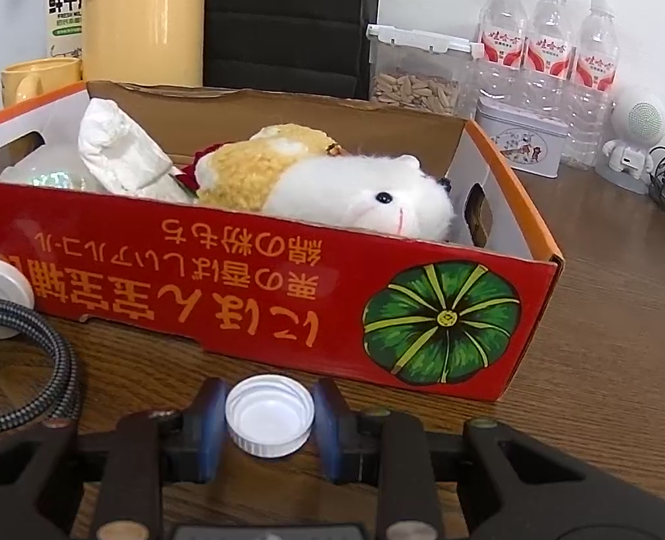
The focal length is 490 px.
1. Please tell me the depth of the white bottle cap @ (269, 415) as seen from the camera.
13.2cm
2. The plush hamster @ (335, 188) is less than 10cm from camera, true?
nope
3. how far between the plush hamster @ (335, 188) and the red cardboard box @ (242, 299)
5.9cm
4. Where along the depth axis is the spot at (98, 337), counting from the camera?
20.2cm
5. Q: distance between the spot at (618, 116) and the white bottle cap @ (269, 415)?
60.3cm
